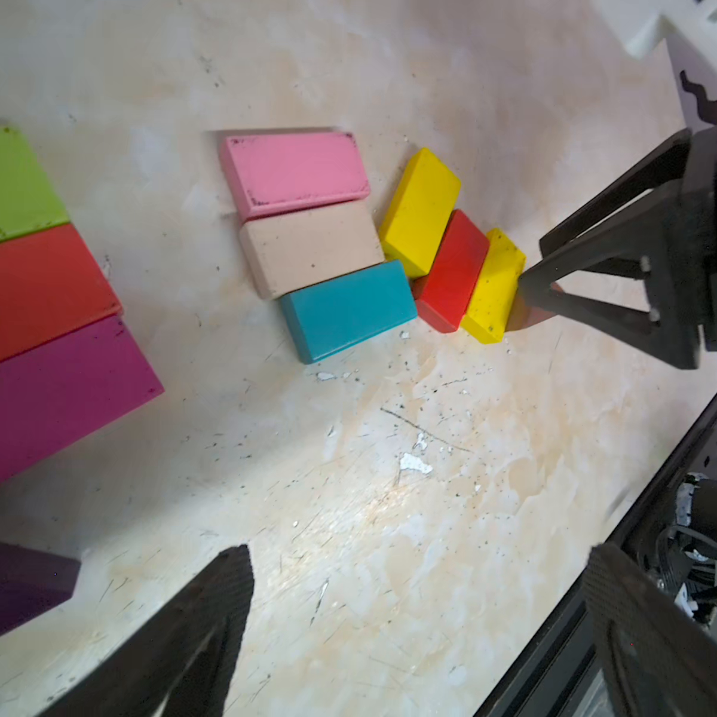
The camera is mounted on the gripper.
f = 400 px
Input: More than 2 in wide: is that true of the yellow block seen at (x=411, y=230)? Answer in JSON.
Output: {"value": false}
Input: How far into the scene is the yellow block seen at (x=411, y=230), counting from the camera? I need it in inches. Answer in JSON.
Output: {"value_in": 8.1}
